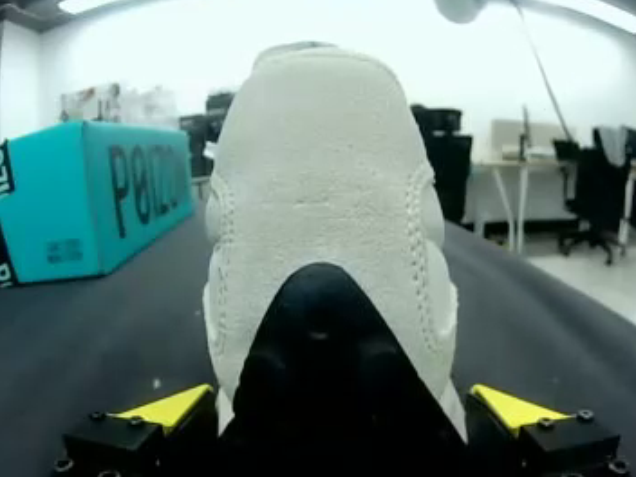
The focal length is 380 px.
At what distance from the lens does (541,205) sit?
3.413 metres

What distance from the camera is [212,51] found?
295.3 cm

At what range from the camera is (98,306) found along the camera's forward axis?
0.877 ft

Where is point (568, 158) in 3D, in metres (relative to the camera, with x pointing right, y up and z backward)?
(2.173, 0.746, -2.781)

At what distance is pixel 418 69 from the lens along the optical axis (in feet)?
10.076

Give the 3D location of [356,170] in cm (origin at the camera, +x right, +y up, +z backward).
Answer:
(0.7, 1.3, -7.3)

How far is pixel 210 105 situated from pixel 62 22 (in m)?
2.158

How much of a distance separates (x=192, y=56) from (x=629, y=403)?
352.1 centimetres

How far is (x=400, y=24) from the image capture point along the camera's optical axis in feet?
9.768

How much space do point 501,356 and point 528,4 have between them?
4.200m

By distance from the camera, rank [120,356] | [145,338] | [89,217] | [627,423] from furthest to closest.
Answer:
[89,217]
[145,338]
[120,356]
[627,423]

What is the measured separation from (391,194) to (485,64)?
12.279ft

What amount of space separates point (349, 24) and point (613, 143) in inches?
92.47

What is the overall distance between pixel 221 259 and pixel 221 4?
11.789 ft

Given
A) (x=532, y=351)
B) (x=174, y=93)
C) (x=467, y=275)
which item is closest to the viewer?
(x=532, y=351)

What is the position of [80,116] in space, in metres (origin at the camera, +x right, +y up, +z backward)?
(-2.256, 1.178, -2.980)

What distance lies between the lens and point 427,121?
84.84 inches

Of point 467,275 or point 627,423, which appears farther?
point 467,275

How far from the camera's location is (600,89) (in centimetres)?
310.6

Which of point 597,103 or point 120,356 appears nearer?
point 120,356

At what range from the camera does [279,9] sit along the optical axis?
290.8 centimetres

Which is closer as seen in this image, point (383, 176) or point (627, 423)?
point (383, 176)

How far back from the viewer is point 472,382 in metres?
0.147
